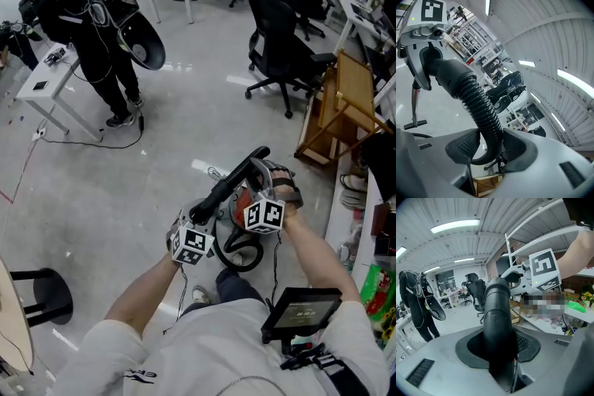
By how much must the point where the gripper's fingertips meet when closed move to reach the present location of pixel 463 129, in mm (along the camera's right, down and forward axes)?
(-555, 512, 811)

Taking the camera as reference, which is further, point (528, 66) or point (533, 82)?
point (533, 82)

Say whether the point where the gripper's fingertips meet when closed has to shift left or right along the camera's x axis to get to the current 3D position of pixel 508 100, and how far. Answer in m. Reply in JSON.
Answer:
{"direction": "right", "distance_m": 0.291}

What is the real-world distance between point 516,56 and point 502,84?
3.52 meters

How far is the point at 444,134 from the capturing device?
58.2cm

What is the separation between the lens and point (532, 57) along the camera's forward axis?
212.2 cm

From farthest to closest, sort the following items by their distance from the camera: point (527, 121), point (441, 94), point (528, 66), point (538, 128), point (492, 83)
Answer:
point (527, 121), point (528, 66), point (492, 83), point (441, 94), point (538, 128)

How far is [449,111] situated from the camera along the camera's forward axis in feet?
2.89

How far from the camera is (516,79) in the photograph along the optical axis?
1144 mm

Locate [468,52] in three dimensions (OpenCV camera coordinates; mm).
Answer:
(-1607, -2931, 2927)

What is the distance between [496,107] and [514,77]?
29.39 inches

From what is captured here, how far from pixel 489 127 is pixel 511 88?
108.1cm

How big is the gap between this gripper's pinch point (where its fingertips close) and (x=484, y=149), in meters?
1.35

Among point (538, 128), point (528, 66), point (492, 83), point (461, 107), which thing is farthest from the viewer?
point (528, 66)

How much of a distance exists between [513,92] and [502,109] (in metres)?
0.45

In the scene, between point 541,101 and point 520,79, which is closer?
point 520,79

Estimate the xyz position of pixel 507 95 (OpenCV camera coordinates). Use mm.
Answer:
(243, -78, 1120)

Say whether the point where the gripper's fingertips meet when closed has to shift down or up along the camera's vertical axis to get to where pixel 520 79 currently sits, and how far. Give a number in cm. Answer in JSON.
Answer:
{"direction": "up", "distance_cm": 47.6}

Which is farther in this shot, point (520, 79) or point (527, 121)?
point (527, 121)

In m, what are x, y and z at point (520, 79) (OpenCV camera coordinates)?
(0.527, -0.411, 1.156)

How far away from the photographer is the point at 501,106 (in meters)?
1.24

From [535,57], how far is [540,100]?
9.554 ft

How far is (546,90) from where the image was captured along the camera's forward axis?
2694mm

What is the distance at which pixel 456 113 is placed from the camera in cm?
98.7

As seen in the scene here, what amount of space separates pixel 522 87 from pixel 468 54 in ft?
14.26

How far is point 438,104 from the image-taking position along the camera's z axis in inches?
29.00

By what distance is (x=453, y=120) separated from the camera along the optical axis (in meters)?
0.83
